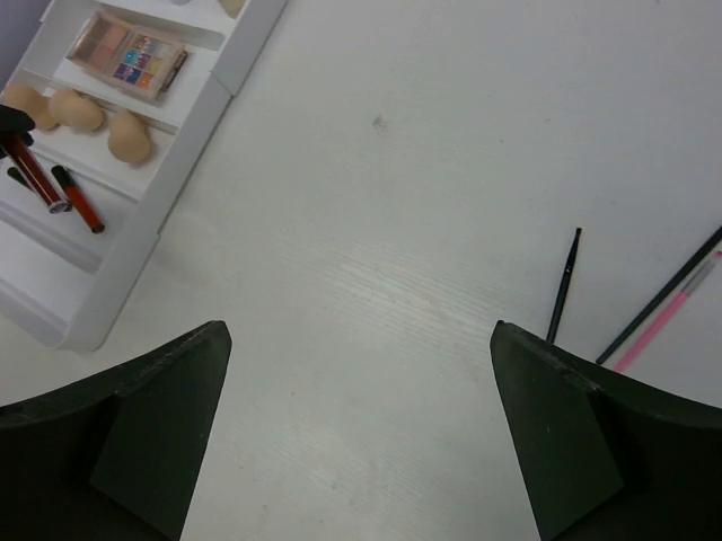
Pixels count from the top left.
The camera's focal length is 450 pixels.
1. Relative to the thin black pencil seen at 564,287, is steering to the right a move toward or away from it?
Toward
2. If you had to point to where the long black brush seen at 666,291 isn't, would you point right or left of centre?
Left
3. Reading the camera's view from left to right, is the gripper reached before the long black brush seen at 666,291?
Yes
